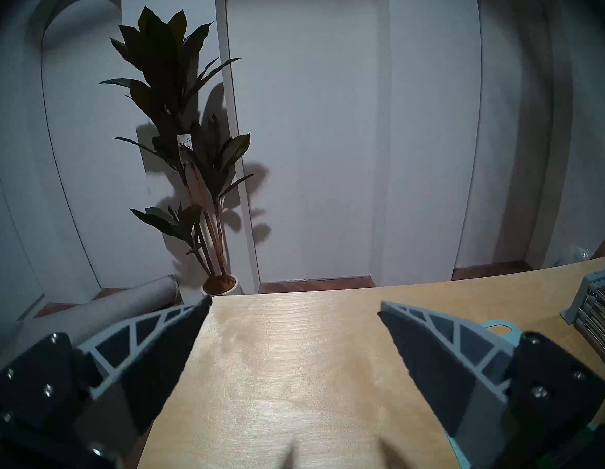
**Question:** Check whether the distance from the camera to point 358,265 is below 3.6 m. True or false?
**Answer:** True

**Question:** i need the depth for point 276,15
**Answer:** 1.149 m

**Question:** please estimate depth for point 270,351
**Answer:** 0.354 m

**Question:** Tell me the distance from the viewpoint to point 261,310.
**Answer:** 0.433 m

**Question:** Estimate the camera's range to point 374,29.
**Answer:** 1.182 m

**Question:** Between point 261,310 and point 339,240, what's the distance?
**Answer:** 1.303 m

